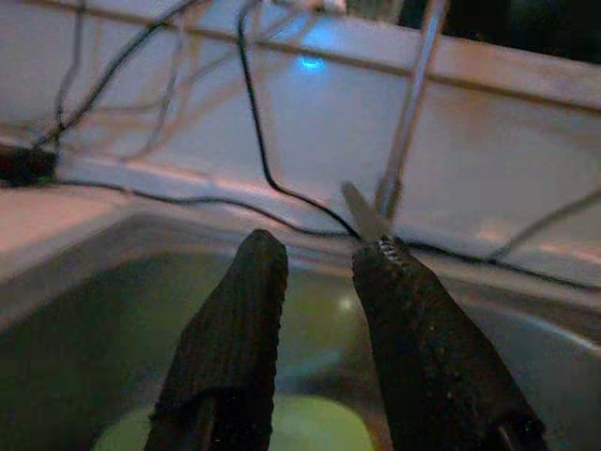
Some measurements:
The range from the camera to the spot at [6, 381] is 21.8 centimeters.
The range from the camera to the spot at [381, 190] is 38.8 centimeters.
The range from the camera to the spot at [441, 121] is 40.8 centimeters.
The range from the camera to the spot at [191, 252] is 36.3 centimeters.
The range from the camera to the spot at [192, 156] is 45.0 centimeters.
